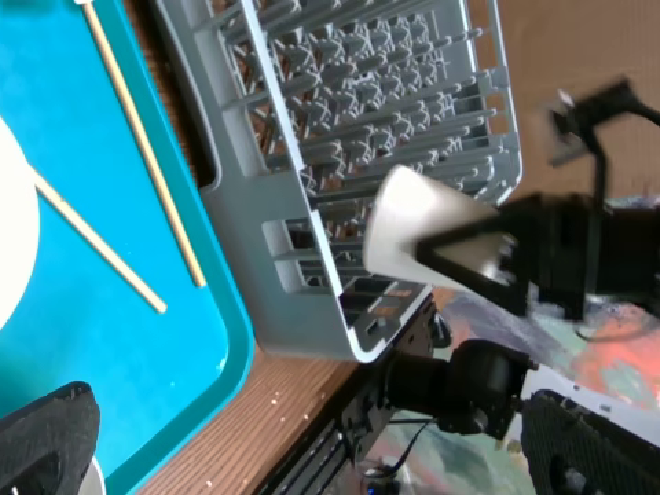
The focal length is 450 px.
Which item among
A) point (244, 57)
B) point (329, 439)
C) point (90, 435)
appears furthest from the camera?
point (329, 439)

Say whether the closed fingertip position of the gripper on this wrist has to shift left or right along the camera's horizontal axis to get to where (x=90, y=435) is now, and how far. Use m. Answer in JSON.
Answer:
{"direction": "left", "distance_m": 0.046}

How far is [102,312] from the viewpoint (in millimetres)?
289

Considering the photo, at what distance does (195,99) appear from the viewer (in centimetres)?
31.5

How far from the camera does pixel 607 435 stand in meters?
0.073

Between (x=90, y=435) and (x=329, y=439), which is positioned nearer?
(x=90, y=435)

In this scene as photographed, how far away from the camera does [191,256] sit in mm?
339

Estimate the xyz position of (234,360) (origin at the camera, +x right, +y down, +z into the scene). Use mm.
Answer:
(-80, 94, 368)

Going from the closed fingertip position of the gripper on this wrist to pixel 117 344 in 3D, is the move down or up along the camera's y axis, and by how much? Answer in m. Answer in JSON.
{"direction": "down", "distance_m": 0.032}

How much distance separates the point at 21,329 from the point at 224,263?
5.67 inches

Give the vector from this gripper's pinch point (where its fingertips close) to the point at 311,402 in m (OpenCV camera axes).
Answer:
(-0.014, 0.123, 0.356)

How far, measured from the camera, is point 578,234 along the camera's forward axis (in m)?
0.248

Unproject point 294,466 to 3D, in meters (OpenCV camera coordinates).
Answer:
(-0.033, 0.205, 0.414)

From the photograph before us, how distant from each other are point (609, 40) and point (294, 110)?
22.45 inches

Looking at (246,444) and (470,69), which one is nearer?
(246,444)

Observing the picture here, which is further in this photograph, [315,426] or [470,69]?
[470,69]

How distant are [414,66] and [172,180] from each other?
0.382 meters

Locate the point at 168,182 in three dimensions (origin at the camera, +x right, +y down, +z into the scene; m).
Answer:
(-0.120, -0.048, 0.327)

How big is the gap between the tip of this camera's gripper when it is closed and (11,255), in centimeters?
20.5

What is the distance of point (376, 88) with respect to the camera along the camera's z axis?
19.78 inches

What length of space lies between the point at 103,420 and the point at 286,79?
1.063 ft

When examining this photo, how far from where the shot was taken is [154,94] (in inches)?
12.16

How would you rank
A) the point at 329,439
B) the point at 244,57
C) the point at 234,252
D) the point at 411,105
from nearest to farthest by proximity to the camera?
the point at 244,57 < the point at 234,252 < the point at 329,439 < the point at 411,105

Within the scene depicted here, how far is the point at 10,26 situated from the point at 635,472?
0.339m

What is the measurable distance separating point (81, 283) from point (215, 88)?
0.158 m

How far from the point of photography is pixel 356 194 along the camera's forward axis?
1.376ft

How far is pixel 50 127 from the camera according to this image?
268 millimetres
